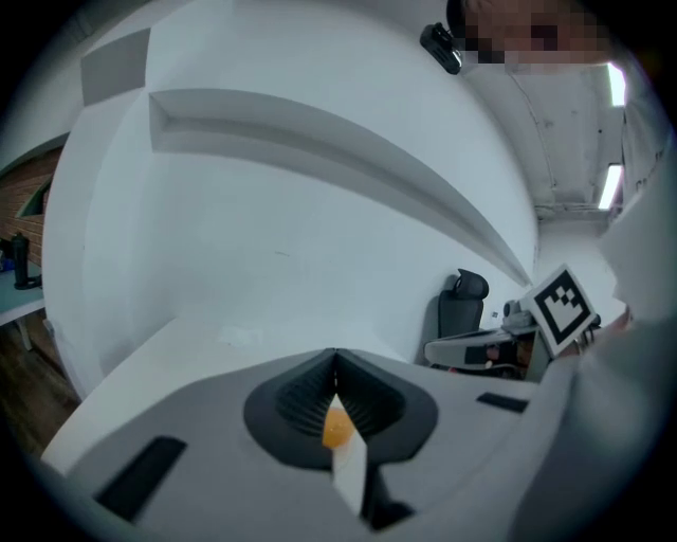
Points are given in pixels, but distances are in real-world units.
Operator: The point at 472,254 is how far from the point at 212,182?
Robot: 146.1 cm
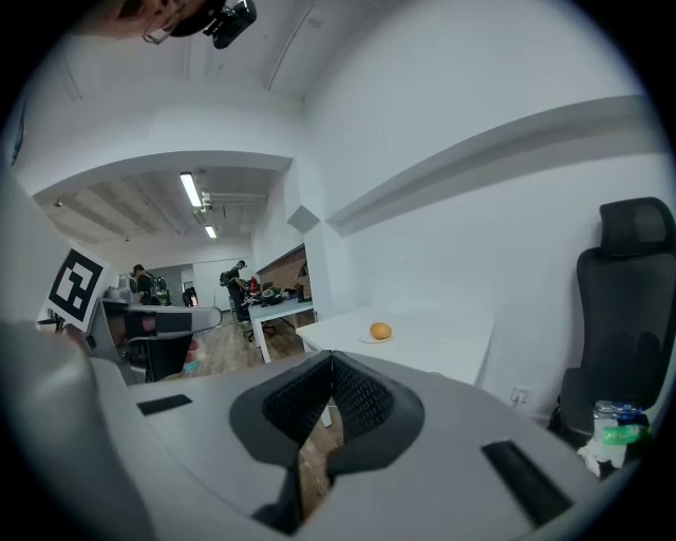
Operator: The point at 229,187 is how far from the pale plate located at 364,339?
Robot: 374.2 cm
